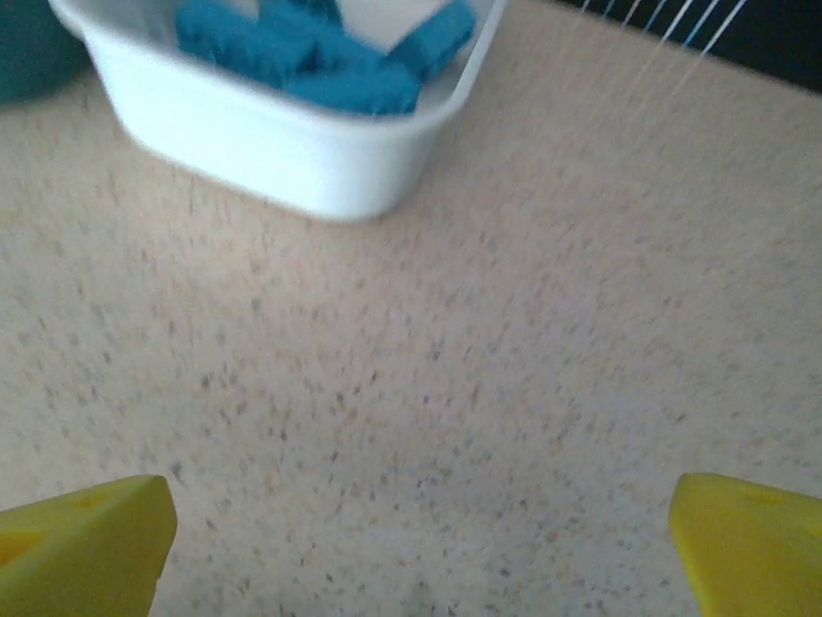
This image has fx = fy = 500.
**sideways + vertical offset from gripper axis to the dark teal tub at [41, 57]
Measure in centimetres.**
15.7 cm left, then 7.6 cm up

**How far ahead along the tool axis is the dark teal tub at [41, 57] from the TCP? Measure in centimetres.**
16.5 cm

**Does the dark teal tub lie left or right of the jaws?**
left

